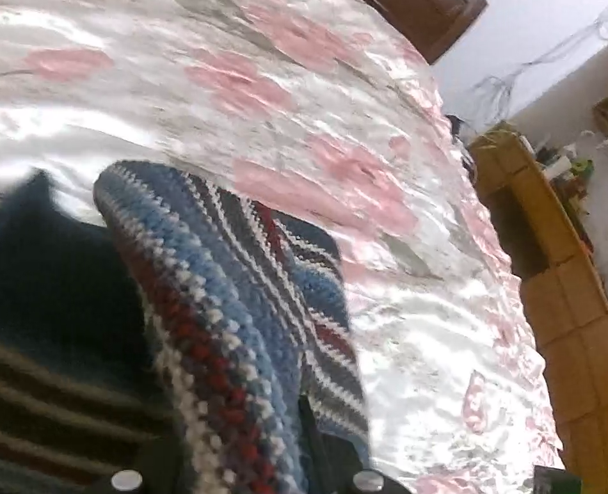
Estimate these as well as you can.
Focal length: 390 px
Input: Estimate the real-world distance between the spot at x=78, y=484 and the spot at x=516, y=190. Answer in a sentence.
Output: The segment joining the spot at x=78, y=484 and the spot at x=516, y=190 has a length of 217 cm.
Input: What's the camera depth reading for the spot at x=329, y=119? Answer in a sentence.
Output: The distance between the lens and the spot at x=329, y=119 is 62 cm.
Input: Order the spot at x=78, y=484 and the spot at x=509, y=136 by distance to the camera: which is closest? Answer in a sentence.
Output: Of the spot at x=78, y=484 and the spot at x=509, y=136, the camera is closer to the spot at x=78, y=484.
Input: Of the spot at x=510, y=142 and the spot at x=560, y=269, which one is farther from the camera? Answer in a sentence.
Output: Of the two, the spot at x=560, y=269 and the spot at x=510, y=142, the farther is the spot at x=510, y=142.
